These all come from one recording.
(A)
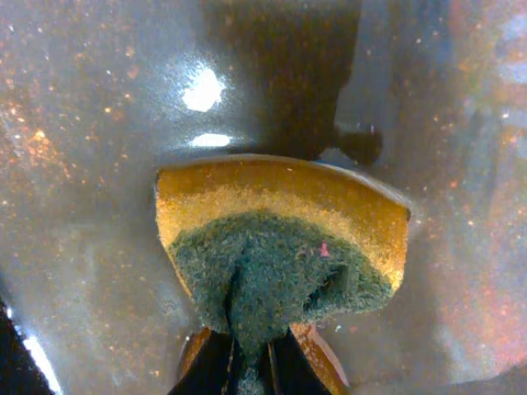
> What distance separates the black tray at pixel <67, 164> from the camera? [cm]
I'd estimate 8.6 centimeters.
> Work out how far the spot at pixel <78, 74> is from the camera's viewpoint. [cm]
About 7.8 centimeters from the camera.
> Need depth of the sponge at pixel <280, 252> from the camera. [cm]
It's 7.3 centimeters away.
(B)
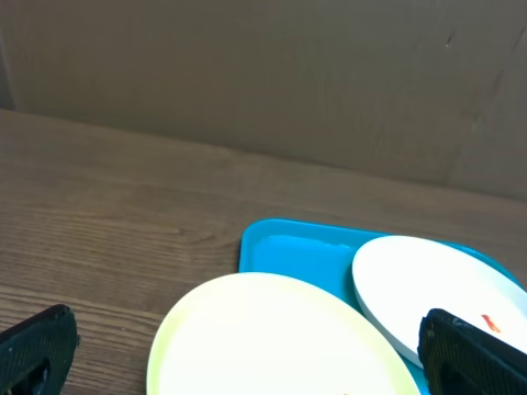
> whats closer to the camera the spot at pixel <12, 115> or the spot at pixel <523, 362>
The spot at pixel <523, 362> is the nearer one.
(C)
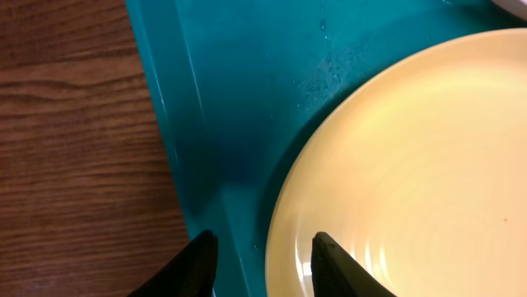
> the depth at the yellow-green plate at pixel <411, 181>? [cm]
Its depth is about 12.1 centimeters.
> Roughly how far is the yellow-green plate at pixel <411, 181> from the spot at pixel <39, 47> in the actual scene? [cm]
Estimated: 18.3 centimeters.
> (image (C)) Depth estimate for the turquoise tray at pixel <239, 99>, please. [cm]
Looks like 12.4 centimeters.
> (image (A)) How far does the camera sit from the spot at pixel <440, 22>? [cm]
About 7.3 centimeters.
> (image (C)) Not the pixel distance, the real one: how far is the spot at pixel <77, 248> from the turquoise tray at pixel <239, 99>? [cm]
11.4 centimeters
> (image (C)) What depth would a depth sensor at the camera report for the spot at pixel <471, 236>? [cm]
Roughly 12.6 centimeters.
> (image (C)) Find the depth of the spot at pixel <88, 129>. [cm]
It's about 12.8 centimeters away.
